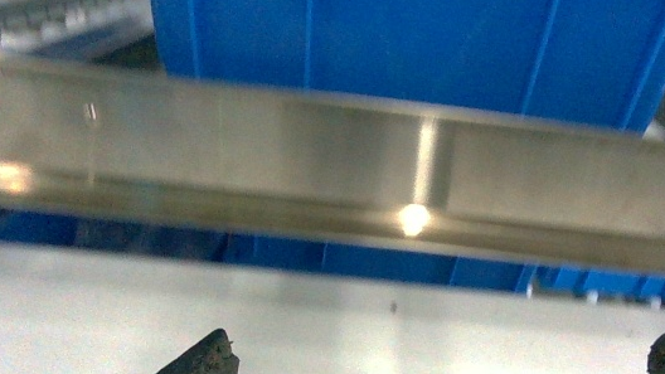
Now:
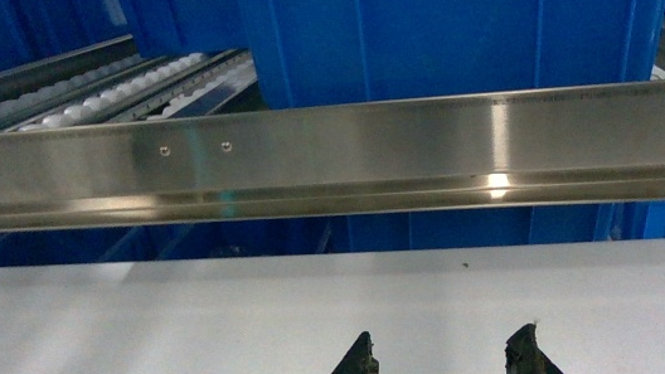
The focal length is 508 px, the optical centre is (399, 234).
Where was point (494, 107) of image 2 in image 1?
[469, 131]
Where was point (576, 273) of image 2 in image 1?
[520, 337]
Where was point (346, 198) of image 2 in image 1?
[257, 210]
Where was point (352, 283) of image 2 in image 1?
[248, 313]
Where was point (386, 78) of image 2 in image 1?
[334, 64]
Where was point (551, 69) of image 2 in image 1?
[544, 97]
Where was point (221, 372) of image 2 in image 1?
out of view
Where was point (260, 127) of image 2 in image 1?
[145, 97]
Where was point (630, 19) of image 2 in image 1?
[650, 55]
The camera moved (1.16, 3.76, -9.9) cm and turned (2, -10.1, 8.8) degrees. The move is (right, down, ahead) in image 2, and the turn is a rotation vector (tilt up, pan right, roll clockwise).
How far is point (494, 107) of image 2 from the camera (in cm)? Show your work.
Match in image 1: (469, 131)
Lens distortion: small
With the camera's turn undone = (469, 131) rotated by (-2, 10.1, -8.8) degrees = (546, 129)
Parallax in x = 546 - 494 = 52 px
Pixels from centre = 546 - 399 = 147 px
Depth = (focal length · move right - pixels from centre · move ahead) / parallax = (508 · 1.16 - 147 · (-9.9)) / 52 = (589.28 - (-1455.3)) / 52 = 2044.58 / 52 = 39.3 cm
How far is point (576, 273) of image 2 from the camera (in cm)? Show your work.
Match in image 1: (520, 337)
Lens distortion: small
With the camera's turn undone = (520, 337) rotated by (-2, 10.1, -8.8) degrees = (638, 334)
Parallax in x = 638 - 576 = 62 px
Pixels from centre = 638 - 399 = 239 px
Depth = (focal length · move right - pixels from centre · move ahead) / parallax = (508 · 1.16 - 239 · (-9.9)) / 62 = (589.28 - (-2366.1)) / 62 = 2955.38 / 62 = 47.7 cm
